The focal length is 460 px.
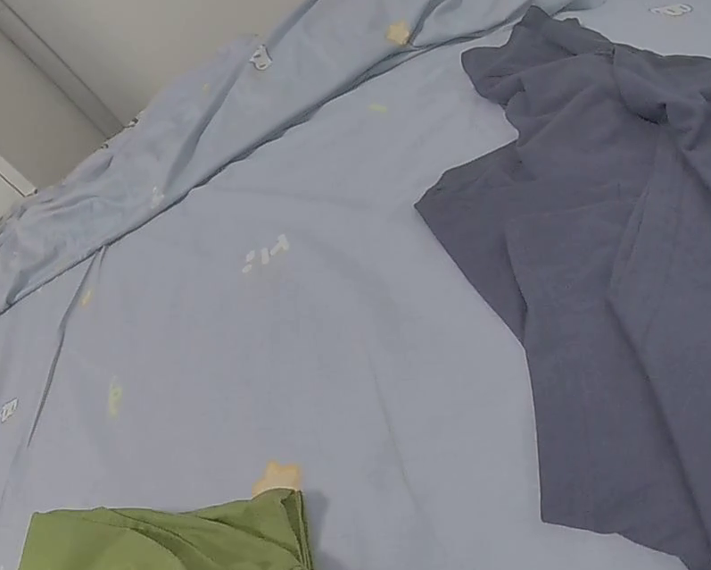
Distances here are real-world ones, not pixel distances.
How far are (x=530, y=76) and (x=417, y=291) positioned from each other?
229mm

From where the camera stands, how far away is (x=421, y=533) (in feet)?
0.711

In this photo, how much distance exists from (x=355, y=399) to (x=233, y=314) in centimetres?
16.2

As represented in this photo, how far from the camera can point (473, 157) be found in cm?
41.9

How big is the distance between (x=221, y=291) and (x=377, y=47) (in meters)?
0.396

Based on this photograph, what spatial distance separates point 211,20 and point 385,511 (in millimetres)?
1609

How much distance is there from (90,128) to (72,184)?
2.940 ft

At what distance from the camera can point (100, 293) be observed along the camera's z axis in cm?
55.7

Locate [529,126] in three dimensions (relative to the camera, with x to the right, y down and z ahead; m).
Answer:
(0.140, -0.129, 0.384)

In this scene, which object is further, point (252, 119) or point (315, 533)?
point (252, 119)

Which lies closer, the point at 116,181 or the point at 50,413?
the point at 50,413

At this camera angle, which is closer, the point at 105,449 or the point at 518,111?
the point at 105,449

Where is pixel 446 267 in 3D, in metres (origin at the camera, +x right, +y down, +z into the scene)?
(0.064, -0.013, 0.344)

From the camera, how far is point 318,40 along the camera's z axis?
0.639 m

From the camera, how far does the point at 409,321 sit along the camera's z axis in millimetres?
321

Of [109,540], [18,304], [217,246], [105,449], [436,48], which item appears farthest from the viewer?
[18,304]

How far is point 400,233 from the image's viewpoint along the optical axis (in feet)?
1.270

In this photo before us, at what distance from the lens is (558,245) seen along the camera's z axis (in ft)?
0.980

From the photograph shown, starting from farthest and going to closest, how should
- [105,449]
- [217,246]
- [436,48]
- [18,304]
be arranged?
[18,304] > [436,48] > [217,246] > [105,449]

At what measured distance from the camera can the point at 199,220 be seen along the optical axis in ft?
1.825

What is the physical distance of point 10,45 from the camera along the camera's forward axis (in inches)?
50.33

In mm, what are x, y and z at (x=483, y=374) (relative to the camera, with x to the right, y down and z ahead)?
(76, 49, 273)

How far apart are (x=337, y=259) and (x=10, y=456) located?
0.429 metres
